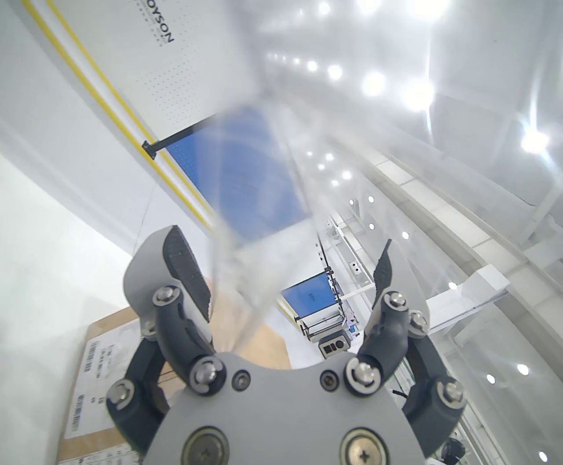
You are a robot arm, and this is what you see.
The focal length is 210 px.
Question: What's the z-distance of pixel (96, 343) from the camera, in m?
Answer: It's roughly 0.233 meters from the lens.

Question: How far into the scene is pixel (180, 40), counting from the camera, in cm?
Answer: It's roughly 137.8 centimeters from the lens.

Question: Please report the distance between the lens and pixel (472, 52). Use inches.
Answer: Somewhere near 187.3 inches.

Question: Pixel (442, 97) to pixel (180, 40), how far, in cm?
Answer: Approximately 860.6 centimeters.

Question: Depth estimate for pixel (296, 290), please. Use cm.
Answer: It's 392.3 centimeters away.

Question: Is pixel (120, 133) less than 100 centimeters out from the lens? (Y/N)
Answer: N

